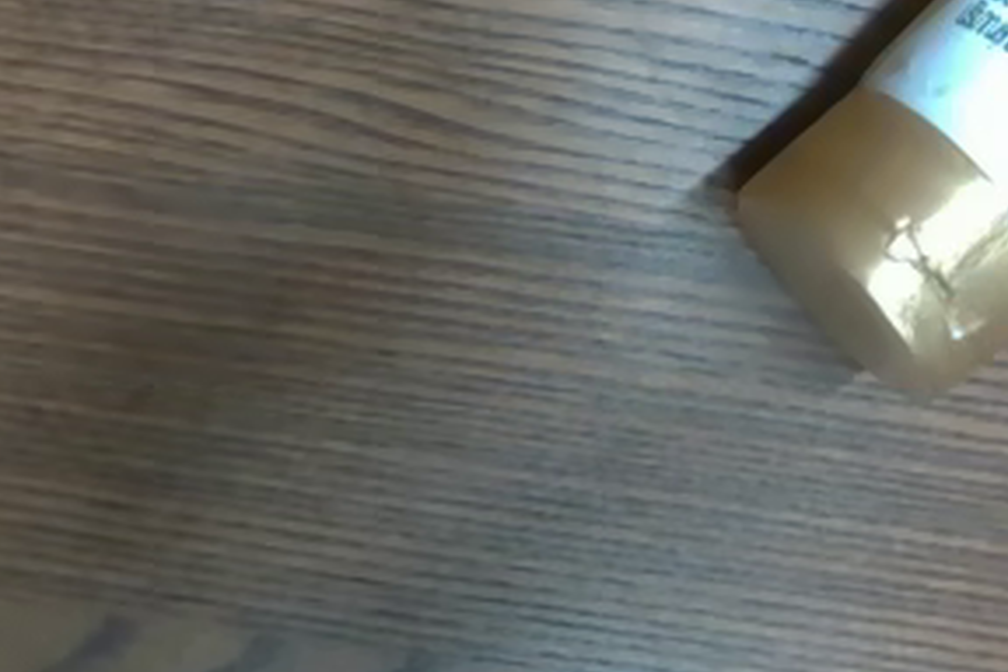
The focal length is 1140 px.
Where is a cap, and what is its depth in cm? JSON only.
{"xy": [890, 236], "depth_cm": 16.8}
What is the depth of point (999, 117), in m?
0.167
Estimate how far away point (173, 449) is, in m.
0.226
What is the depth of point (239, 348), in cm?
22.3
